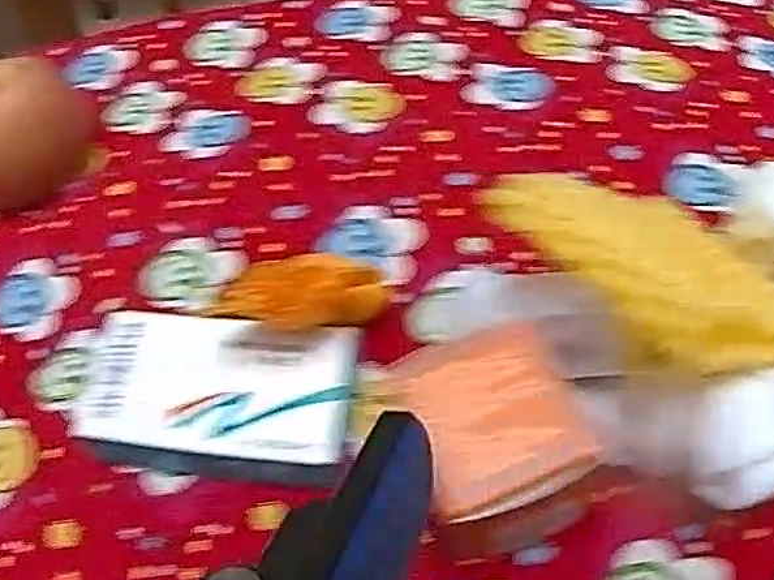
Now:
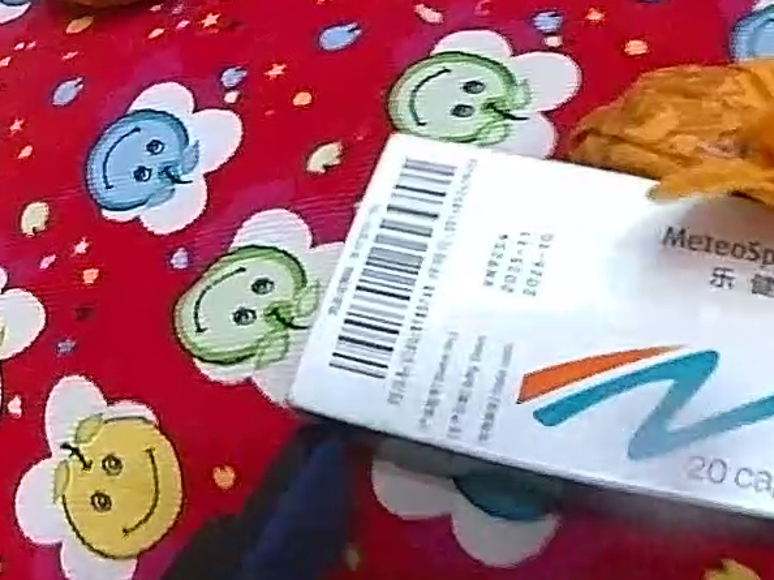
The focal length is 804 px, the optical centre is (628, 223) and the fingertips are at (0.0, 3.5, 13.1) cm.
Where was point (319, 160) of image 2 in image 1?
[106, 306]
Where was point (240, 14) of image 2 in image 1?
[73, 222]
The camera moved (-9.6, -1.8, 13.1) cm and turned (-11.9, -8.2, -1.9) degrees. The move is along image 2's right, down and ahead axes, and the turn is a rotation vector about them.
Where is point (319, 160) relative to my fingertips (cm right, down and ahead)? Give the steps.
In image 1: (106, 306)
Lens distortion: too large to triangulate
Depth ≈ 15.2 cm
Right of the camera ≈ -6.2 cm
Down from the camera ≈ -1.3 cm
From the fingertips = (right, down, depth) - fingertips = (-6.2, -1.3, 15.2) - (0.0, 3.5, 13.1) = (-6.2, -4.8, 2.1) cm
If I closed now, would that point be between the fingertips? no
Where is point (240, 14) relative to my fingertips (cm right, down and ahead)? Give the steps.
In image 1: (73, 222)
Lens distortion: too large to triangulate
Depth ≈ 17.5 cm
Right of the camera ≈ -9.5 cm
Down from the camera ≈ -5.1 cm
From the fingertips = (right, down, depth) - fingertips = (-9.5, -5.1, 17.5) - (0.0, 3.5, 13.1) = (-9.5, -8.6, 4.4) cm
If I closed now, would that point be between the fingertips? no
